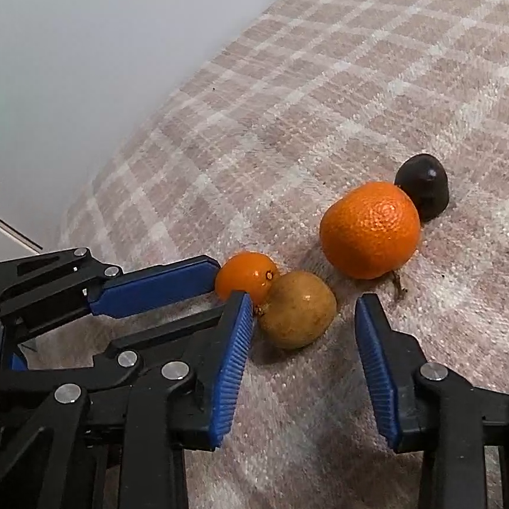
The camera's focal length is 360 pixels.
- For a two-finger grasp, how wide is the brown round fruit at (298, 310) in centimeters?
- 2.4 centimeters.
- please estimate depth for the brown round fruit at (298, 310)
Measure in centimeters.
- 12.1 centimeters.
